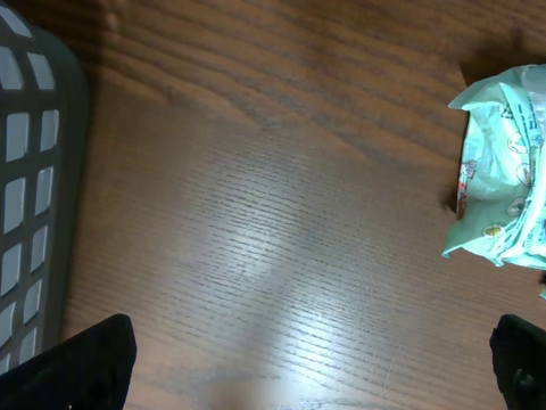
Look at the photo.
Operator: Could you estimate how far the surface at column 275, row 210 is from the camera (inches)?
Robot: I'd estimate 9.9 in.
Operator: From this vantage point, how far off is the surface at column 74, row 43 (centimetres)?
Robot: It's 24.0 cm away.
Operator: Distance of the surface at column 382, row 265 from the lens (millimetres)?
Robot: Roughly 250 mm from the viewpoint.
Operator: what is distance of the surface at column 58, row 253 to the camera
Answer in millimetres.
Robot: Estimated at 258 mm.
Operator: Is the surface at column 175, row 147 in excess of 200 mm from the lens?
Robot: Yes.
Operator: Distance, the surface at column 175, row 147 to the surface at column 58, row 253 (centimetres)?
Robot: Straight line: 10.5 cm.
